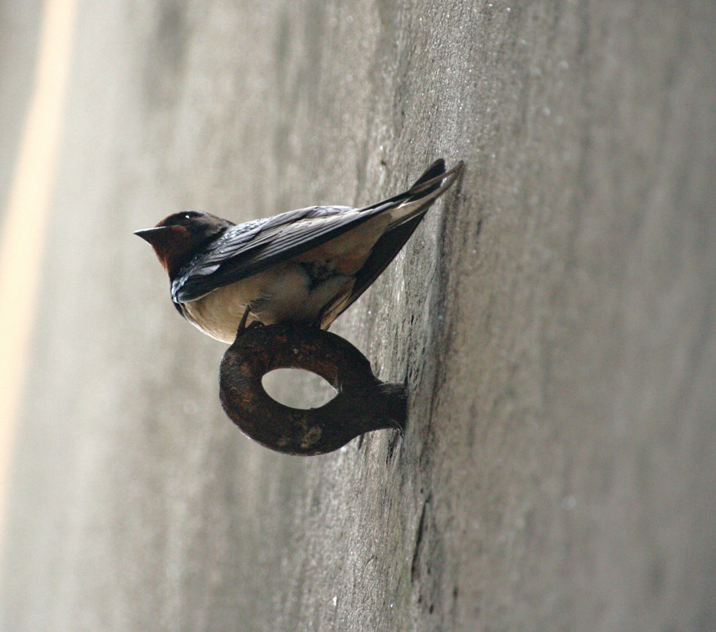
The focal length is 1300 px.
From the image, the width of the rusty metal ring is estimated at 2 inches.
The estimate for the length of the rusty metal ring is 3 inches.
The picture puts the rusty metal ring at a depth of 22 inches.
